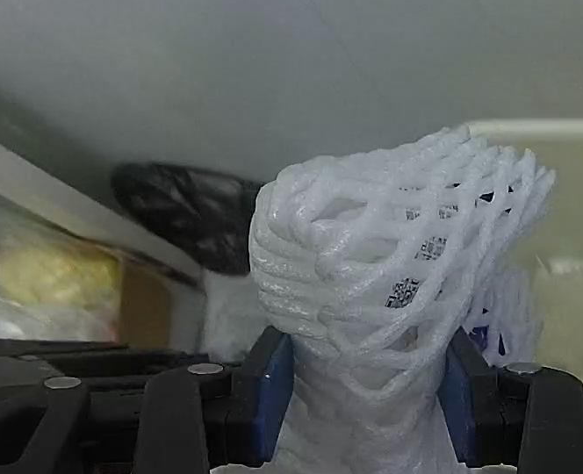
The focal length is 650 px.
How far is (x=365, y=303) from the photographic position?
0.115m

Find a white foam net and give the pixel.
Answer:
(390, 270)

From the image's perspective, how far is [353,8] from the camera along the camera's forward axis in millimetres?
404

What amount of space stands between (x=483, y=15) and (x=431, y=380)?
1.019 feet

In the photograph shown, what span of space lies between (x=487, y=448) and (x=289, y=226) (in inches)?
2.07

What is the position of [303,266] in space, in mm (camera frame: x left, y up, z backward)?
(-2, -5, -121)

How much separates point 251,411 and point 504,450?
39 millimetres

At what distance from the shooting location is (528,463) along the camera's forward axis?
7.0 centimetres

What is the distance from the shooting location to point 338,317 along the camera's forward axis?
0.380 ft

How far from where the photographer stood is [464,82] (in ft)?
1.479

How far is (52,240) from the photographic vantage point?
97.1cm

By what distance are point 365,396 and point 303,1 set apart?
0.345 metres

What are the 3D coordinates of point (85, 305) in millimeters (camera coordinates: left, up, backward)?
(324, -111, -998)

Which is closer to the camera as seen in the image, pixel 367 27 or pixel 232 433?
pixel 232 433

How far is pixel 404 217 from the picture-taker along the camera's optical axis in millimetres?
120

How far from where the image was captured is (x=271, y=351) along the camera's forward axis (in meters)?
0.116
